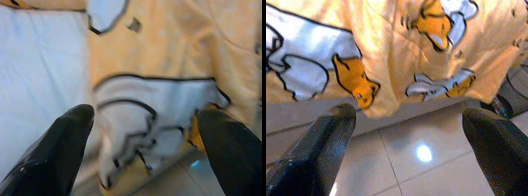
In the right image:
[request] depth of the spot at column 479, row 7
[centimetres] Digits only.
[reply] 41.7
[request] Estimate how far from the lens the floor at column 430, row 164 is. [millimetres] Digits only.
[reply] 775
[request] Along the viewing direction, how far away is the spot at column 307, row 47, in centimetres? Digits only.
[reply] 31.3
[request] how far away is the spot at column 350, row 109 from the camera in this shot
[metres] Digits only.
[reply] 0.098
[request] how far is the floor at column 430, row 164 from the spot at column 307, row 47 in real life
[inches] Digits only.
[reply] 27.6
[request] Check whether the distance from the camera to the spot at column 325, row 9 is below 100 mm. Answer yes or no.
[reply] no
